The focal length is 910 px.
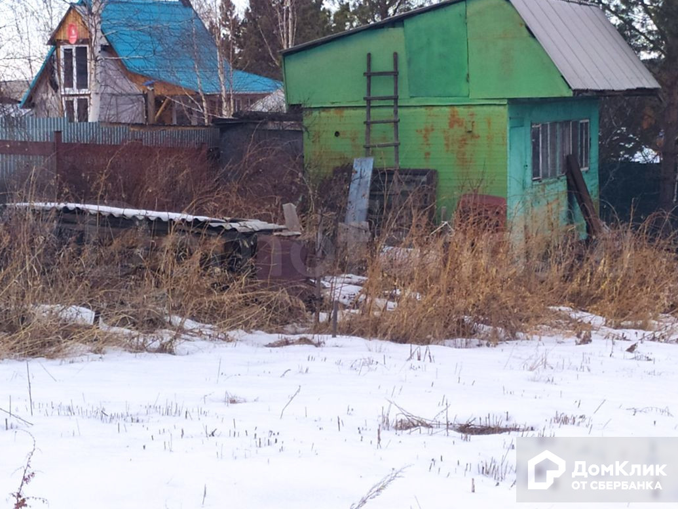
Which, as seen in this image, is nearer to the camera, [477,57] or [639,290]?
[639,290]

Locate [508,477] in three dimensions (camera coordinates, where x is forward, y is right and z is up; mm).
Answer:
(3937, 720, -949)

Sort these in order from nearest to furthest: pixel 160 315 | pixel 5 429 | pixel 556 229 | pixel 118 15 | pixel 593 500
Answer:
pixel 593 500
pixel 5 429
pixel 160 315
pixel 556 229
pixel 118 15

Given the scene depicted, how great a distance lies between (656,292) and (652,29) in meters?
12.7

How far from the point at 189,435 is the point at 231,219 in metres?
5.14

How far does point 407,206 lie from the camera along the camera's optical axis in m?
15.4

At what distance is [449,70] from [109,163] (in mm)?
6367

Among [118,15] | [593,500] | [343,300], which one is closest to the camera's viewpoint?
[593,500]

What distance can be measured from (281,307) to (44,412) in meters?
3.78

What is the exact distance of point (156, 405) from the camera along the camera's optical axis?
4.99 metres

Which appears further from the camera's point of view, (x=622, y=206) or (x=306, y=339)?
(x=622, y=206)

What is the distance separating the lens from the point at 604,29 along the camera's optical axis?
19.3 metres

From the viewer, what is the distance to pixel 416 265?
29.0 feet

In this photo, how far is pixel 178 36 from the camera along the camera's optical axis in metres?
20.5

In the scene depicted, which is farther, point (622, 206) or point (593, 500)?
point (622, 206)

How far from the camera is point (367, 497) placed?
326cm

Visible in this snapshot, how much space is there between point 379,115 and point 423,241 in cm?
819

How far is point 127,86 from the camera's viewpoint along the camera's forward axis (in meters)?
28.9

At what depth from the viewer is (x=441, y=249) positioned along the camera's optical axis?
8.98 meters

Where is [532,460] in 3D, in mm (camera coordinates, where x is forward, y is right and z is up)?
(4127, 866, -921)

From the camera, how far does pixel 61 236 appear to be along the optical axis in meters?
9.08

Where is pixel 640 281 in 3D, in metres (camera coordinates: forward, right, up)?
(10.10, 3.30, -0.30)

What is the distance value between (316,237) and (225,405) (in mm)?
4412
